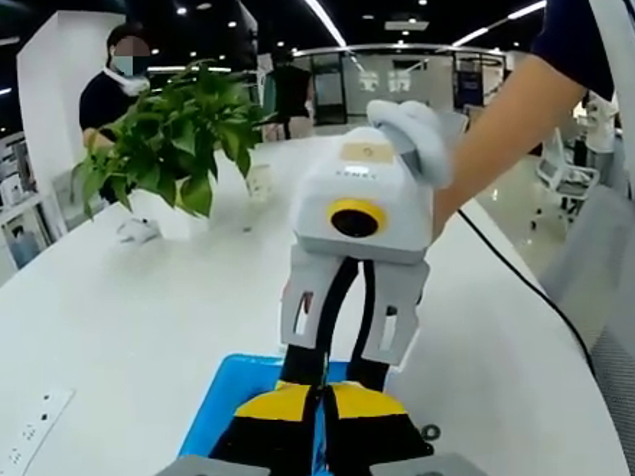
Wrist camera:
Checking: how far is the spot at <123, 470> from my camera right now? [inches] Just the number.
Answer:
6.6
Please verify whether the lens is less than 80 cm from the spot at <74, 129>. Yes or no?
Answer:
no
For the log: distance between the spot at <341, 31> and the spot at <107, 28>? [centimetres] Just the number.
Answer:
417.3
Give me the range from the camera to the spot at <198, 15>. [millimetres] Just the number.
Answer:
3151
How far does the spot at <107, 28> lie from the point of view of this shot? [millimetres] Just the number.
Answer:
2076
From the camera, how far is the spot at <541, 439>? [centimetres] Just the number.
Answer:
15.9
